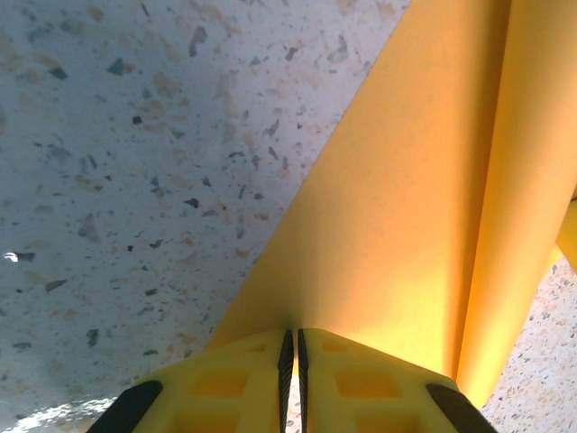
Let me know whether the spot at x=210, y=186 is farther from the camera than 12 cm. True or false? -> False
Let me know whether the spot at x=311, y=248 is farther from the camera than 4.8 cm. True or false? -> True
Let me know whether the spot at x=401, y=159 is farther from the camera than 15 cm. True or false? -> False
Let me know whether the spot at x=323, y=212 is farther from the camera than 20 cm. True or false? -> False
Let me know whether the spot at x=124, y=289 is farther from the camera than 4 cm. True or false? -> True
Let me know whether the spot at x=115, y=208 is farther from the camera than 2.8 cm. True or false? -> True
i need the depth for the spot at x=361, y=25 -> Maybe 6.9 cm.
How far are the spot at x=311, y=248 and the spot at x=115, y=208 from each other? -> The distance is about 4.3 cm.
